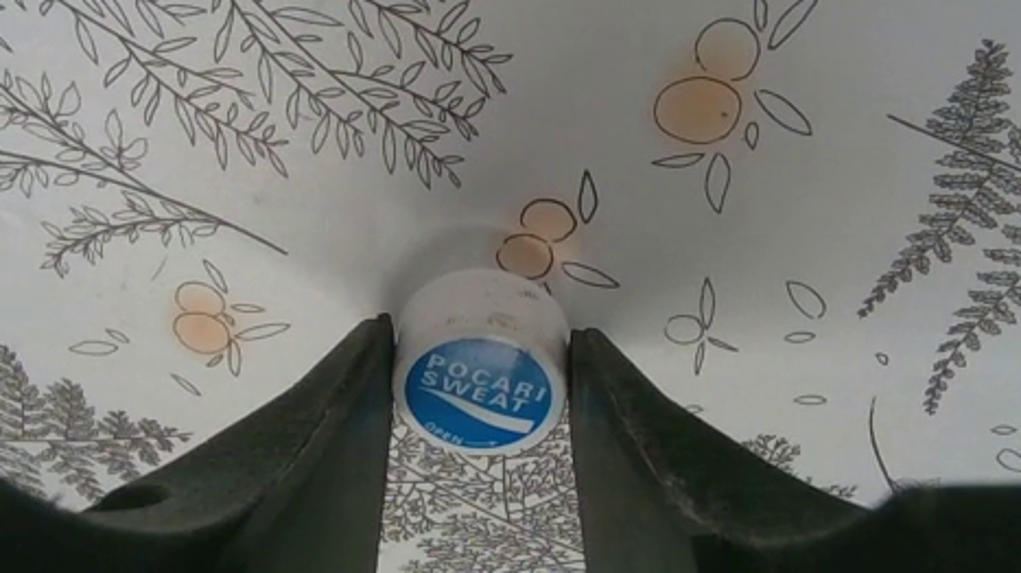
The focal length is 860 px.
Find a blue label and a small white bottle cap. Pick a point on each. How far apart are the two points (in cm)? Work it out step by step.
Blue label: pixel (477, 392), depth ~ 14.0 cm
Small white bottle cap: pixel (482, 333), depth ~ 13.6 cm
Difference in the image plane ~ 1.0 cm
Depth difference = 14.0 - 13.6 = 0.4 cm
Distance = sqrt(difference in the image plane**2 + depth difference**2) = sqrt(1.0**2 + 0.4**2) = 1.1 cm
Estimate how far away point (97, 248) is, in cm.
14.8
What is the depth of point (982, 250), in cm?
13.9
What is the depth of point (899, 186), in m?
0.134
